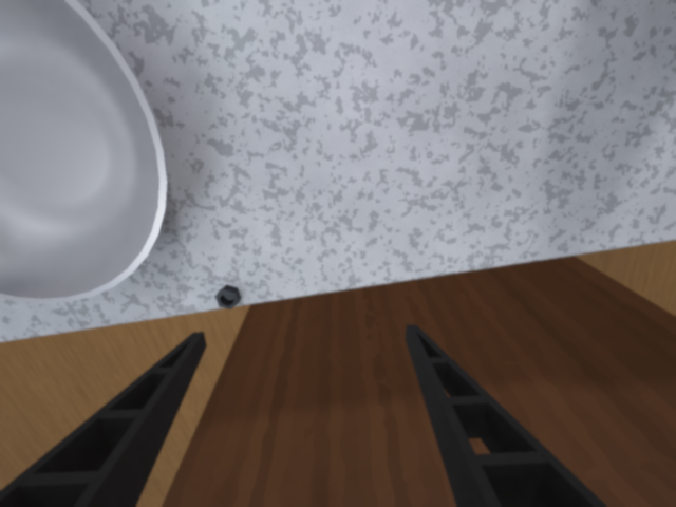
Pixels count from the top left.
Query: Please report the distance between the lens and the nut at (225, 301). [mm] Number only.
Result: 206
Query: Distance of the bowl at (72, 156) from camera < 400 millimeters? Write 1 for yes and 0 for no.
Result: 1
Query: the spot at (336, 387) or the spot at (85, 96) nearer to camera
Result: spot at (85, 96)
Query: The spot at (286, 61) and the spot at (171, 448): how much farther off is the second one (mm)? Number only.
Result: 1003
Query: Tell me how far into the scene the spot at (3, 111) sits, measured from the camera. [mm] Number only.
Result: 161
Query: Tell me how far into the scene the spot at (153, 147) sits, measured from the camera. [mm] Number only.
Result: 153
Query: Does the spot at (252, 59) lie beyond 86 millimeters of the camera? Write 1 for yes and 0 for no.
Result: 1
